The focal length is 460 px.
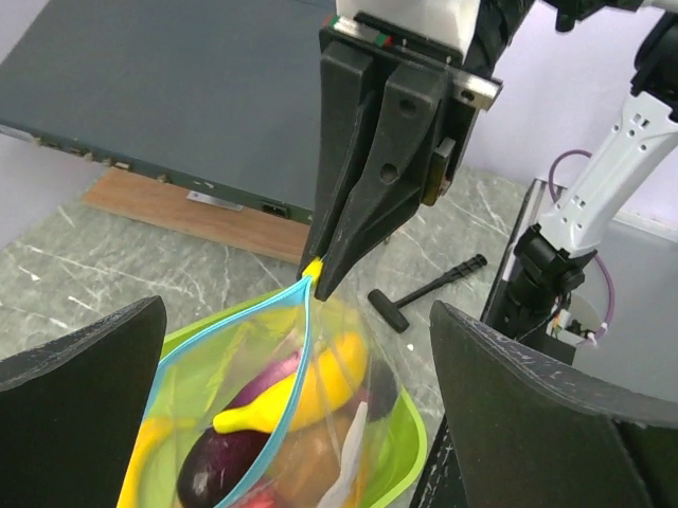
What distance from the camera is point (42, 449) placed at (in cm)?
8.0

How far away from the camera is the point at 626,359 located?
0.650 metres

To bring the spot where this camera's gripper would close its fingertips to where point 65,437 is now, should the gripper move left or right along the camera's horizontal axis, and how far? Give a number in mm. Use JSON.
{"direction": "left", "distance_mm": 41}

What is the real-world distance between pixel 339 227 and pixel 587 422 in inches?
6.63

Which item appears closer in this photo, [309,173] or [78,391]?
[78,391]

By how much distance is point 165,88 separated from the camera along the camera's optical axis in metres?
0.503

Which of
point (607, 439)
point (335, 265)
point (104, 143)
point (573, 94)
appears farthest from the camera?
point (573, 94)

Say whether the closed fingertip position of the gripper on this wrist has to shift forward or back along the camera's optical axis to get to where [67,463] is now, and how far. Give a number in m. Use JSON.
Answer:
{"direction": "back", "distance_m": 0.060}

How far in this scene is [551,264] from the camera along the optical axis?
58.1cm

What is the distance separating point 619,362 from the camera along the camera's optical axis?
64.5 centimetres

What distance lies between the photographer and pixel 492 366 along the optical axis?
0.323 ft

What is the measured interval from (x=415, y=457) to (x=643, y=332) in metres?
0.428

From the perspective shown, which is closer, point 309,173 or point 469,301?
point 309,173

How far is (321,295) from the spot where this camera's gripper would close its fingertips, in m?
0.091

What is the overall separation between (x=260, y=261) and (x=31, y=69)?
38.5cm

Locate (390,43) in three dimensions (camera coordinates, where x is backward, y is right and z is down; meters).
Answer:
(-0.187, 0.021, -0.085)

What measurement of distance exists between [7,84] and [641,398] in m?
0.641

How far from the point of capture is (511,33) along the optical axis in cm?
23.4

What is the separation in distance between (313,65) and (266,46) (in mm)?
62

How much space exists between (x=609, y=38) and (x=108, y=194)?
32.24 inches

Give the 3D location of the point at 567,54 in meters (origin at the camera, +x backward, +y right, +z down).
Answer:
(-0.707, 0.345, -0.303)

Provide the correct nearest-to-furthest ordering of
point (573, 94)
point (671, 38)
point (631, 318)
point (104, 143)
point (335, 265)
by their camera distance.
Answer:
1. point (335, 265)
2. point (671, 38)
3. point (104, 143)
4. point (631, 318)
5. point (573, 94)

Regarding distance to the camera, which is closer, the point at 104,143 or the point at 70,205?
the point at 104,143

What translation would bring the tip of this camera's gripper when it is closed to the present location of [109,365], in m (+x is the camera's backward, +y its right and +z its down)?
(0.042, -0.041, 0.009)

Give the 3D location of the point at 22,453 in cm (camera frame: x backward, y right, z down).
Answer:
(-7.5, -5.4, 3.4)

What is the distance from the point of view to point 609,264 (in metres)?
0.761

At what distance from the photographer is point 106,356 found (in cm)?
10.5
